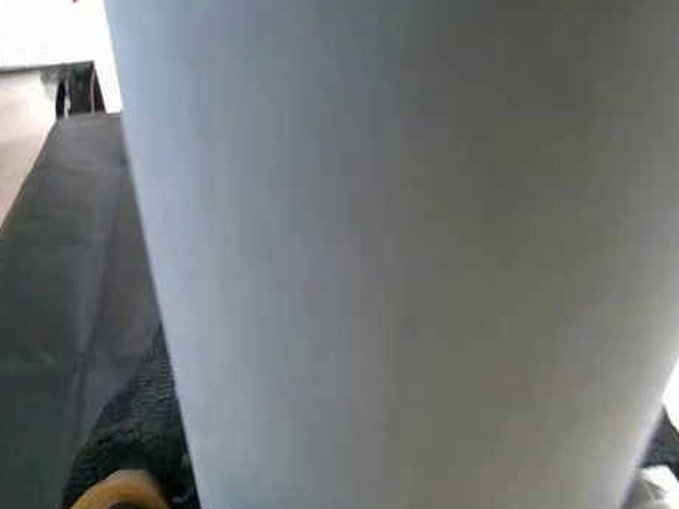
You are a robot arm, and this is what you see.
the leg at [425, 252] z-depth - 4.6 cm.
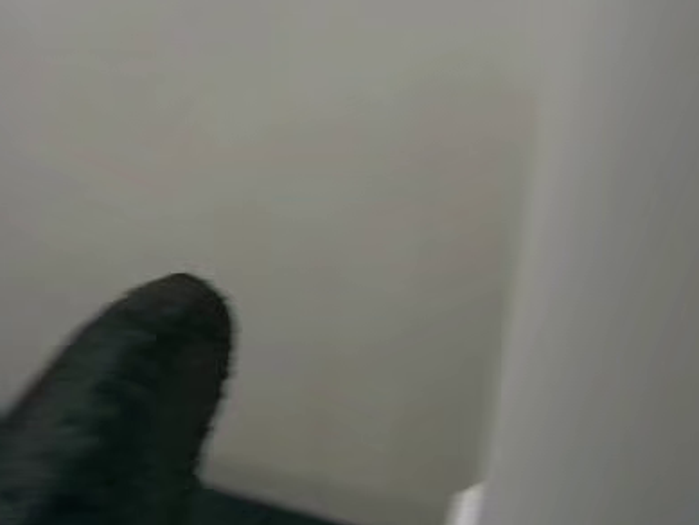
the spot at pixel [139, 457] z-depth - 7.4 cm.
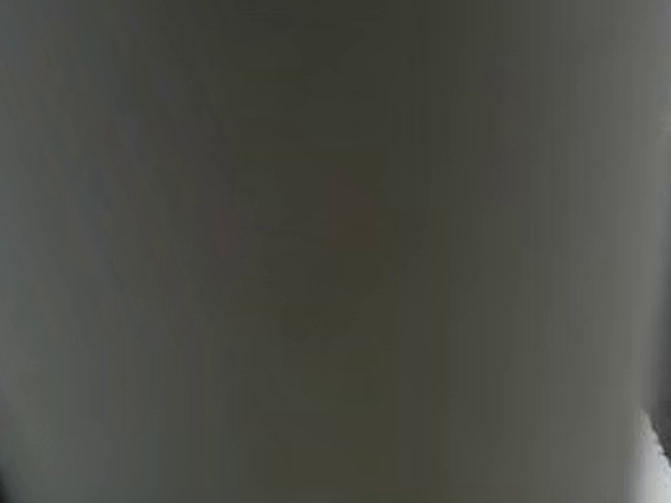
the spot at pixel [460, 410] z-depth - 5.7 cm.
